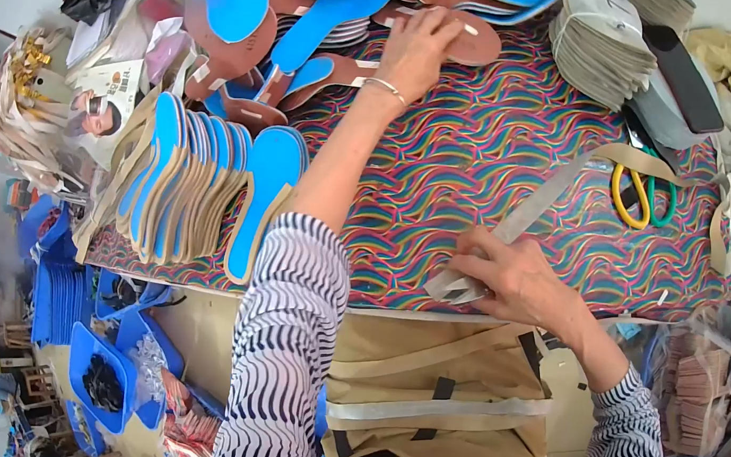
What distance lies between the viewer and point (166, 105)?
33.7 centimetres

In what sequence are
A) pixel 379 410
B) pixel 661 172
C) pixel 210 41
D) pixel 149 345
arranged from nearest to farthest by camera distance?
pixel 661 172
pixel 210 41
pixel 379 410
pixel 149 345

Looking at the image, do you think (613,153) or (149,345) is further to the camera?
(149,345)

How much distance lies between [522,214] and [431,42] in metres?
0.227

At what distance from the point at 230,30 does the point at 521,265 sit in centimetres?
41.3

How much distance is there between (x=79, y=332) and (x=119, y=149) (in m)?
1.418

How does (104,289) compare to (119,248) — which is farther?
(104,289)

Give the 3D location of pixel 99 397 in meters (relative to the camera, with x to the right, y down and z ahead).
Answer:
(-1.405, 0.888, 1.112)

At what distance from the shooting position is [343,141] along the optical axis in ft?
1.039

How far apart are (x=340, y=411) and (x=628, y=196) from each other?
1.658 feet

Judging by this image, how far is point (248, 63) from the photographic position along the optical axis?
15.07 inches

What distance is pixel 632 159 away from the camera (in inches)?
11.71

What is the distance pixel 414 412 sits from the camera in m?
0.405

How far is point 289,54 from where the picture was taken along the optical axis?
1.337ft

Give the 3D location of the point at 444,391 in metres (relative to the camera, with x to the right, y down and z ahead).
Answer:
(0.115, 0.234, 0.418)

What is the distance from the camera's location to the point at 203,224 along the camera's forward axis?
45.5cm

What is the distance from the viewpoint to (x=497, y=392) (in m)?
0.417

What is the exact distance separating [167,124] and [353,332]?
1.306ft

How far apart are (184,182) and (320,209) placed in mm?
223

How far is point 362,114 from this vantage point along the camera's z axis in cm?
32.2

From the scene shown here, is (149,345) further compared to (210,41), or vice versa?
(149,345)

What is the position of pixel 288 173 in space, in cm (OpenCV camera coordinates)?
(-10.0, -7.2, 41.5)

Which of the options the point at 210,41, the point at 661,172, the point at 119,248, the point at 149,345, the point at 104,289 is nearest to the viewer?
the point at 661,172
